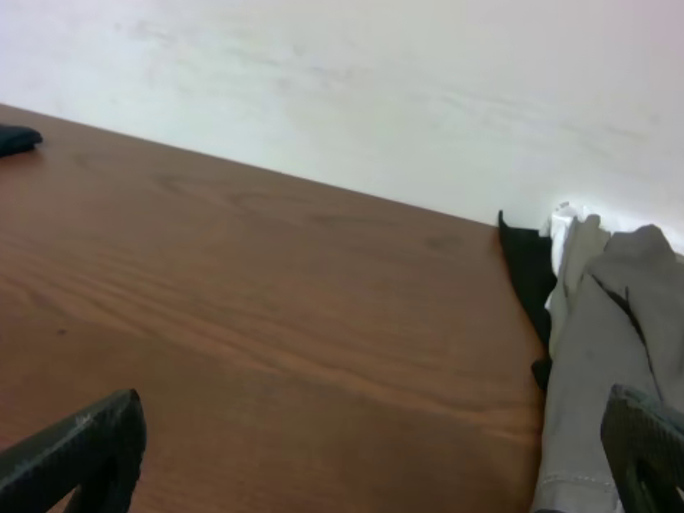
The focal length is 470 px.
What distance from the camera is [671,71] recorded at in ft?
1.55

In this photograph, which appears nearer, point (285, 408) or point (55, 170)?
point (285, 408)

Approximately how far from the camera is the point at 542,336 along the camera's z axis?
15.95 inches

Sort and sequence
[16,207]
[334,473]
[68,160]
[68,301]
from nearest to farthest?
[334,473]
[68,301]
[16,207]
[68,160]

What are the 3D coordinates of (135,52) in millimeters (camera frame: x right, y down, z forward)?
(-265, -263, 612)

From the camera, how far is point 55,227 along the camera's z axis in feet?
1.46

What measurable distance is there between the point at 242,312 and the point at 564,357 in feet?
0.81

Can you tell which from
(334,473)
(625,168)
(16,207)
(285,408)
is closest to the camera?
(334,473)

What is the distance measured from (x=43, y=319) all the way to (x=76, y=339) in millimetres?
35

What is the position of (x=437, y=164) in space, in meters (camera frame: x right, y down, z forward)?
(0.121, -0.116, 0.580)

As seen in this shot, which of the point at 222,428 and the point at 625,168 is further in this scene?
the point at 625,168

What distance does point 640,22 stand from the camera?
460 millimetres

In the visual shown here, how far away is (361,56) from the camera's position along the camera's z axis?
54.4 centimetres

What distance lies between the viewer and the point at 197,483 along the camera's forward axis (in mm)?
255

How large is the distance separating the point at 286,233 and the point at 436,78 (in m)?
0.25

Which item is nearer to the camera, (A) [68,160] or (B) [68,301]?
(B) [68,301]

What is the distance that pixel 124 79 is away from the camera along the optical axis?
633mm

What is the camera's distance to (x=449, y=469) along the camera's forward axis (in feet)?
0.93

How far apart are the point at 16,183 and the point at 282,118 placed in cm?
29.9

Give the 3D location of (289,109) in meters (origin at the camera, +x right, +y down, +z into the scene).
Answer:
(-0.065, -0.186, 0.595)

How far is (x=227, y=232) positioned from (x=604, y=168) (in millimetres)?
437

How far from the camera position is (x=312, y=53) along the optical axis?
556 mm

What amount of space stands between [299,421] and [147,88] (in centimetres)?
52.1
